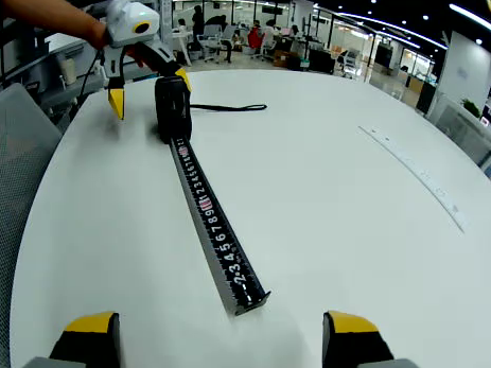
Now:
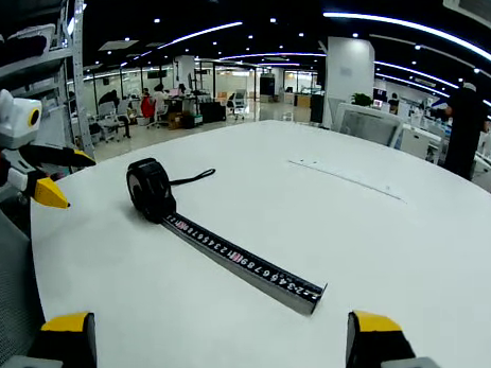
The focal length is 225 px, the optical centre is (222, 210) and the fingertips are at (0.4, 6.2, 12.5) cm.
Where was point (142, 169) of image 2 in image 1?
[173, 84]
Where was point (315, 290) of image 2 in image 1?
[256, 290]
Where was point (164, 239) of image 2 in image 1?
[161, 160]
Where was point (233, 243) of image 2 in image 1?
[212, 188]
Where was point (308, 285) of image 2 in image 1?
[252, 279]
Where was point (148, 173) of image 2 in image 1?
[178, 90]
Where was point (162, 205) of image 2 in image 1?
[178, 125]
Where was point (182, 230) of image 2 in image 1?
[180, 157]
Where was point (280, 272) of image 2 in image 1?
[235, 244]
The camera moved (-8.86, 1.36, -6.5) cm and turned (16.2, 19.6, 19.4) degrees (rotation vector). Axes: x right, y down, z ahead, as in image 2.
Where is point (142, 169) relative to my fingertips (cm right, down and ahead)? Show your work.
Match in image 1: (173, 84)
Lens distortion: too large to triangulate
Estimated depth ≈ 30.2 cm
Right of the camera ≈ -11.4 cm
Down from the camera ≈ -5.9 cm
Offset = (right, down, depth) - fingertips = (-11.4, -5.9, 30.2) - (0.4, 6.2, 12.5) = (-11.8, -12.1, 17.7) cm
Between the fingers? no
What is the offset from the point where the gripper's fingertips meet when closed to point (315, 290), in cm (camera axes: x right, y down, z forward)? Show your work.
Match in image 1: (256, 290)
Lens distortion: too large to triangulate
Estimated depth ≈ 19.3 cm
Right of the camera ≈ 8.9 cm
Down from the camera ≈ 7.7 cm
Offset = (right, down, depth) - fingertips = (8.9, 7.7, 19.3) - (0.4, 6.2, 12.5) = (8.5, 1.5, 6.8) cm
Between the fingers? no
